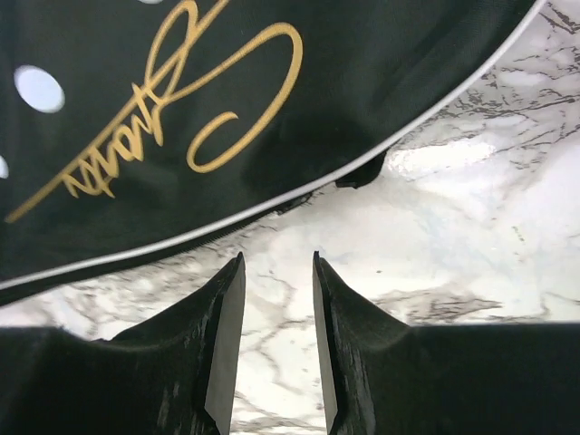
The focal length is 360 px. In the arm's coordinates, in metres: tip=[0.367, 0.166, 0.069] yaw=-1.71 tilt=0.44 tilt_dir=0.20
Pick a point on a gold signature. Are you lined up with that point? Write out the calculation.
Gold signature: pixel (97, 167)
Where the gripper would land: (295, 212)
Offset right in the image ≈ -0.089 m
Offset up in the image ≈ 0.034 m
Image right, in the arm's axes = (cos(yaw), sin(yaw)) = (cos(-1.71), sin(-1.71)) = (-0.139, -0.990)
Image up, in the arm's axes = (-sin(yaw), cos(yaw)) = (0.990, -0.139)
Move = offset right × image right + offset up × image up = -0.089 × (-0.139, -0.990) + 0.034 × (0.990, -0.139) = (0.046, 0.083) m
New position = tip + move = (0.367, 0.166) + (0.046, 0.083) = (0.413, 0.249) m
Length of the move = √(0.046² + 0.083²) = 0.095 m
Lined up (within 0.02 m)? 0.095 ≥ 0.02, so no
